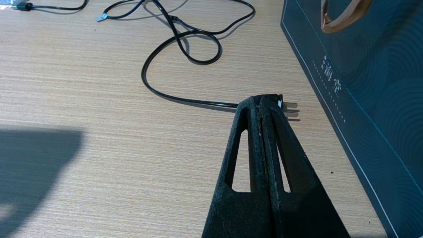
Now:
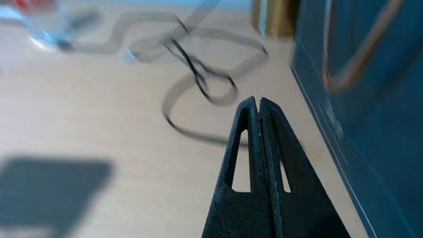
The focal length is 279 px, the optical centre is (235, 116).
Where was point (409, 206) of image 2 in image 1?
[422, 162]
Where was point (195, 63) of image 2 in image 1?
[176, 23]
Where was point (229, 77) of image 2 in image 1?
[213, 36]
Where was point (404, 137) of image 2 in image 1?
[420, 82]
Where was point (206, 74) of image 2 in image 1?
[188, 33]
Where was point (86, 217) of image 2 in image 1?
[53, 192]
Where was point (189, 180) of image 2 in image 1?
[172, 147]
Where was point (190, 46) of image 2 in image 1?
[171, 5]
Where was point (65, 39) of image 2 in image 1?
out of view
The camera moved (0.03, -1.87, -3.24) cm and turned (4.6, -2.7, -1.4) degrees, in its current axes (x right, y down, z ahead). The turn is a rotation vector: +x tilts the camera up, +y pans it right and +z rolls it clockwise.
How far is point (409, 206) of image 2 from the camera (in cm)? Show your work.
Same point in image 1: (422, 162)
Lens distortion: small
With the camera's turn undone = (422, 162) rotated by (-4.6, 2.7, 1.4) degrees = (444, 192)
Shift in x = 444 - 409 = 35 px
Pixels from centre = 444 - 235 = 209 px
Depth = (focal length · move right - pixels from centre · move ahead) / shift = (279 · 0.03 - 209 · (-3.24)) / 35 = (8.37 - (-677.16)) / 35 = 685.53 / 35 = 19.6 cm
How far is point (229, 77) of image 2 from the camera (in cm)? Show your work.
Same point in image 1: (213, 36)
Lens distortion: small
With the camera's turn undone = (213, 36) rotated by (-4.6, 2.7, 1.4) degrees = (228, 60)
Shift in y = 60 - 77 = -17 px
Pixels from centre = 60 - 116 = -56 px
Depth = (focal length · move down - pixels from centre · move ahead) / shift = (279 · (-1.87) - (-56) · (-3.24)) / (-17) = (-521.73 - 181.44) / (-17) = -703.17 / (-17) = 41.4 cm
